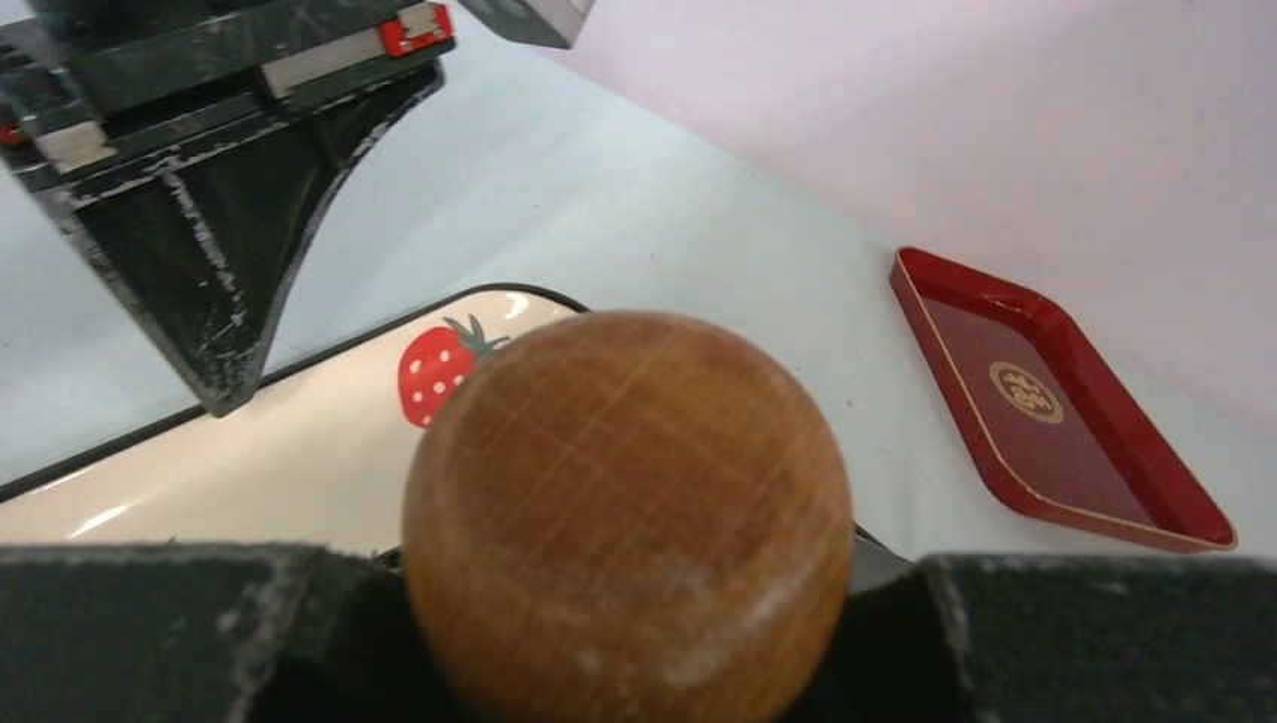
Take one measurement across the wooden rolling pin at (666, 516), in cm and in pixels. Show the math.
Actual span ~ 4.6 cm
Edges: (404, 515), (851, 518)
Span in pixels = sqrt((851 - 404)**2 + (518 - 515)**2) = 447 px
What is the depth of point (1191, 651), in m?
0.036
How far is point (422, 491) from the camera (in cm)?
6.5
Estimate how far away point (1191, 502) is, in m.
0.387
